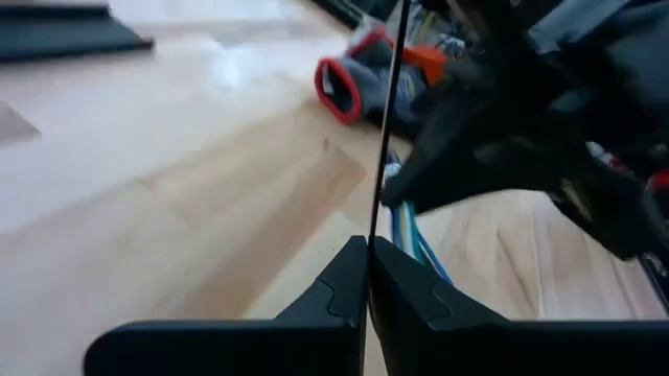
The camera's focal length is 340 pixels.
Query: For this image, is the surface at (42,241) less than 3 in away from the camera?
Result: Nope.
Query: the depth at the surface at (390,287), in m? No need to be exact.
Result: Its depth is about 0.08 m.
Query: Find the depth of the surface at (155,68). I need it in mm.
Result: Close to 264 mm.
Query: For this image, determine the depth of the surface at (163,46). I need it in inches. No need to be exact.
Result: Looks like 11 in.
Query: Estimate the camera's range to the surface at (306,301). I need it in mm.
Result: About 64 mm from the camera.
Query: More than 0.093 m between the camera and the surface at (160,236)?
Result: Yep.
